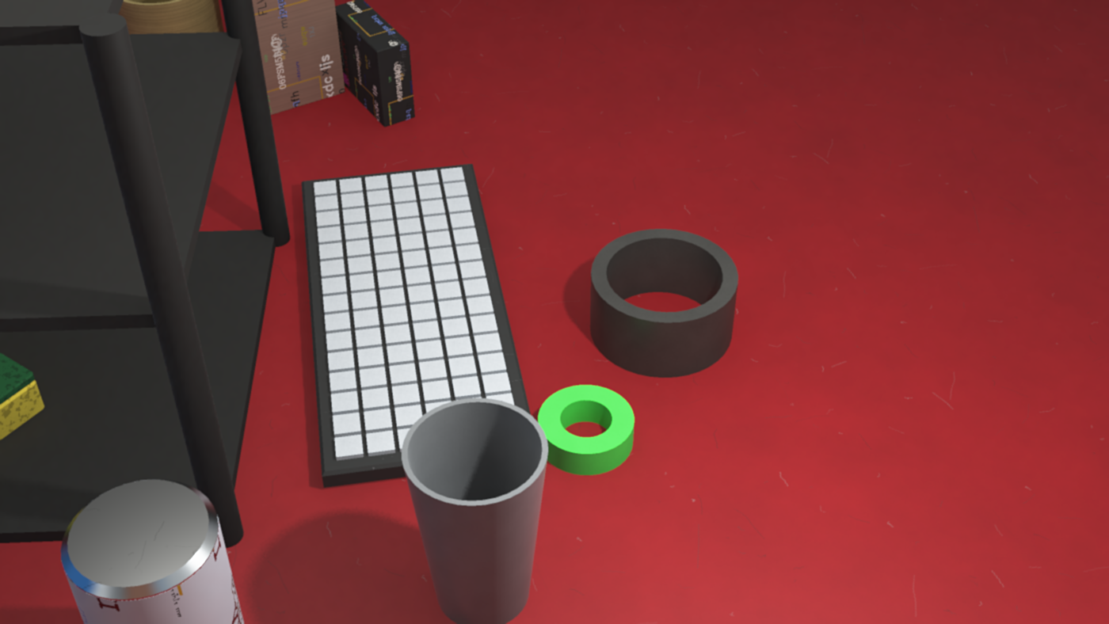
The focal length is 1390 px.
Prompt: Looking at this photo, what's the depth of the cup @ [478, 533]? Use a full sentence.
Response: Measured from the camera, the cup @ [478, 533] is 0.686 m away.

Prompt: How far away from the viewer does point [249, 353] sit? Use a full sentence.
Response: The range from the camera to point [249, 353] is 0.905 m.

Prompt: distance from camera to the keyboard @ [400, 312]? Use a full sentence.
Response: The camera is separated from the keyboard @ [400, 312] by 0.923 m.

Prompt: What depth would a depth sensor at the camera report for point [977, 238]? Use a full sentence.
Response: The distance from the camera to point [977, 238] is 1.009 m.

Prompt: I need to know: is point [0, 5] nearer the camera than point [353, 481] is? (yes/no)
Response: yes

Prompt: What's the range from the camera to point [472, 108]? Use a full sentence.
Response: From the viewpoint of this photo, point [472, 108] is 1.140 m away.

Prompt: For this image, is the camera closer to point [423, 230] or not, when compared with point [738, 89]? (yes/no)
Response: yes

